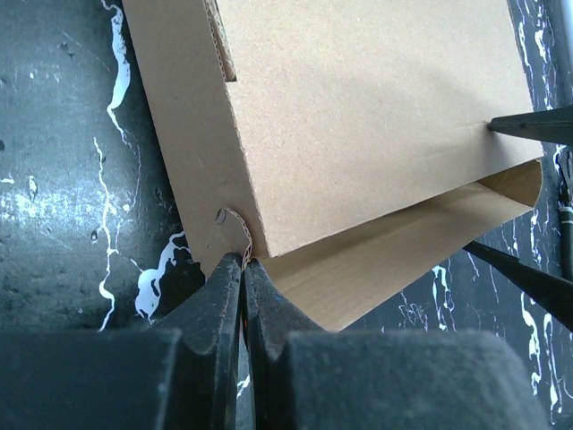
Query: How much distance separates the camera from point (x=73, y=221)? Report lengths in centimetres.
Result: It's about 14.8 centimetres away.
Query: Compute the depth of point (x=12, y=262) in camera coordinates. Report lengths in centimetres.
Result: About 13.3 centimetres.
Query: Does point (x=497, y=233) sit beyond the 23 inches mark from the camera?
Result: no
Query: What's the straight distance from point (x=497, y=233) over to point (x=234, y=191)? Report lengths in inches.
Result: The distance is about 12.5 inches.
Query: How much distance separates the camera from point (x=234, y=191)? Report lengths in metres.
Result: The camera is 0.138 metres from point (x=234, y=191).
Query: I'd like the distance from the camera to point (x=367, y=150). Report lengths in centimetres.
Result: I'd say 17.0 centimetres.
